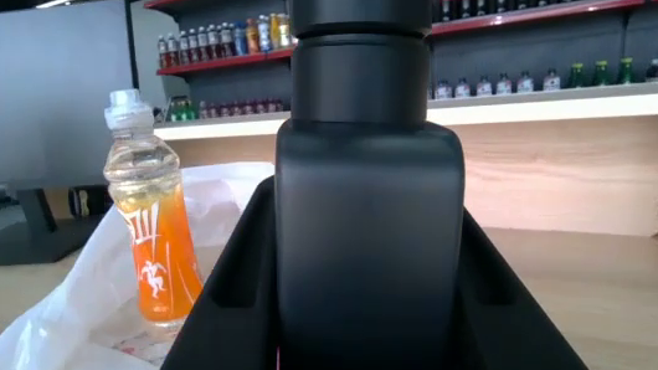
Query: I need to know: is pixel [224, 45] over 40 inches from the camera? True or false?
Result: true
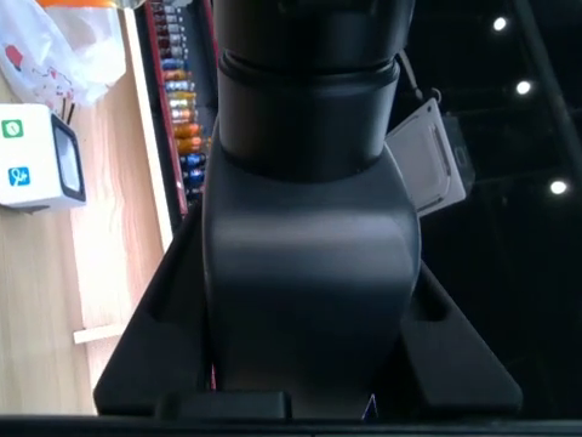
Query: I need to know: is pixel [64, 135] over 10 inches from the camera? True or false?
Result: true
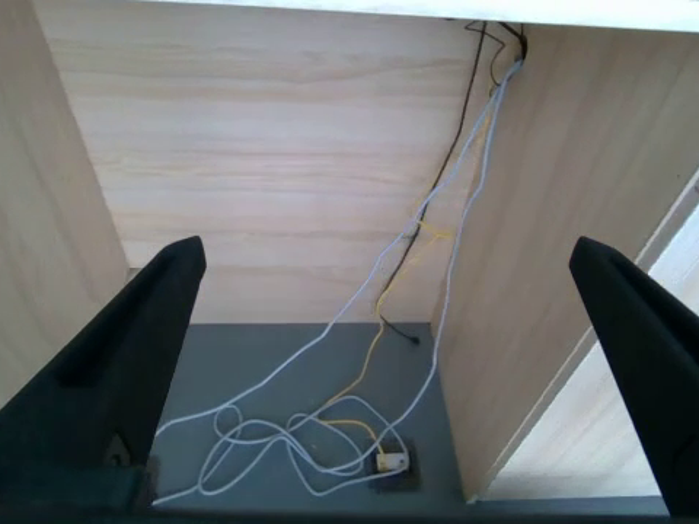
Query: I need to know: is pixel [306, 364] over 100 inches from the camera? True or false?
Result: false
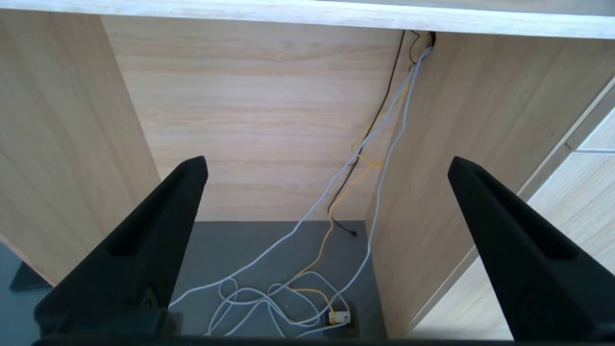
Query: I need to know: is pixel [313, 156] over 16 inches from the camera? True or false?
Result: true
